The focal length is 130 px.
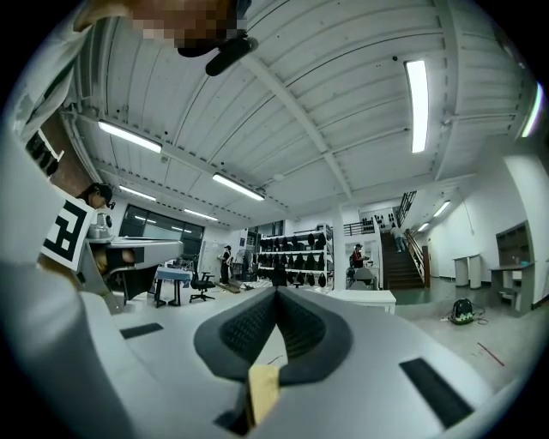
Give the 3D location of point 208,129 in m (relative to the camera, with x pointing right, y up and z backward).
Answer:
(-1.057, 1.426, -1.598)

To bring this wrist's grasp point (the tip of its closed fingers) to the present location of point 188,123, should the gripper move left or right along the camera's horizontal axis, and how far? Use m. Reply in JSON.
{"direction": "left", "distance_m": 1.321}

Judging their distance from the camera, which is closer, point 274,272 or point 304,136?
point 304,136

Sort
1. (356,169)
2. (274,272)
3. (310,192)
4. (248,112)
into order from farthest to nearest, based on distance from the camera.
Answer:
(310,192) → (274,272) → (356,169) → (248,112)

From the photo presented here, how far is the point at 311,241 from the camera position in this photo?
2.77m

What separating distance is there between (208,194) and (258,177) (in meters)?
1.75

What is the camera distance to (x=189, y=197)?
145.33 inches

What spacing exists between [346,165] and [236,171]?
2.21 m

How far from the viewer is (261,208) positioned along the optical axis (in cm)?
430.3

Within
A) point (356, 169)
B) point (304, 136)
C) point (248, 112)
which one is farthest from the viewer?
point (356, 169)

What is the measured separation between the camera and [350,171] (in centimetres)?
227.7

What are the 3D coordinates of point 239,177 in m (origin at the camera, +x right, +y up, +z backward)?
(-0.843, 1.017, -2.789)

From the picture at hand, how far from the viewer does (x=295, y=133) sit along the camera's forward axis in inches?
65.83

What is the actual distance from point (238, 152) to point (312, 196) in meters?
2.17

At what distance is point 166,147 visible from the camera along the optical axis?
5.569 feet

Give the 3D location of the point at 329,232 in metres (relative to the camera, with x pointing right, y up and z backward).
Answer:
(1.211, -0.232, -2.838)

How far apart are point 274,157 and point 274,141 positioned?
0.34 meters

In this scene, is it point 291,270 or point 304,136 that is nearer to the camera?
point 304,136

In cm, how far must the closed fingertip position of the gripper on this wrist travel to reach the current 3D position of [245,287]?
305.1

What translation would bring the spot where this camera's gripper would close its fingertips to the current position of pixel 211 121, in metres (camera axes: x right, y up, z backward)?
(-0.936, 1.516, -1.360)

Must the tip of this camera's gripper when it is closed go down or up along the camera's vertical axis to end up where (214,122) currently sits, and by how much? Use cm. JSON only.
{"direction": "up", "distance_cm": 150.7}

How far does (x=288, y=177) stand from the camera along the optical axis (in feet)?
8.85

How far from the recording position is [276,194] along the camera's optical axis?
133.51 inches

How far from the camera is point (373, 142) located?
1.56 m

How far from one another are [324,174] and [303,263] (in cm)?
199.7

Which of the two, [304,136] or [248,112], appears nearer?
[248,112]

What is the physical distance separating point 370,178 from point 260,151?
2.35 meters
